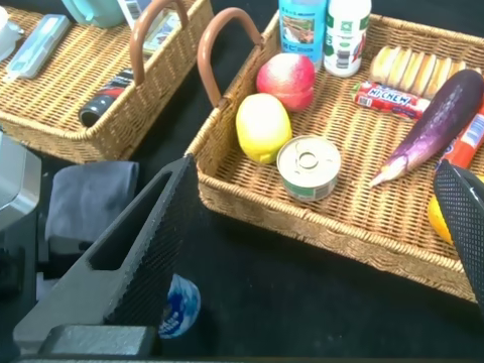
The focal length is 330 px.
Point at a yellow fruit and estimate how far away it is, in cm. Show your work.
Position in the image: (263, 125)
Opposite edges: (263, 94), (263, 162)
Size in the image = 162 - 94 = 68 px
Actual size ≈ 7.7 cm
Depth = focal length * actual size / size in the image = 330 * 7.7 / 68 = 37.4 cm
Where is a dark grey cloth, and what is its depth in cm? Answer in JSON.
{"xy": [93, 190], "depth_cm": 34.9}
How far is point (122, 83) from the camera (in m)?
0.408
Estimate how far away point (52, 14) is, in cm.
50.8
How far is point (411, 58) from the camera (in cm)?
41.3
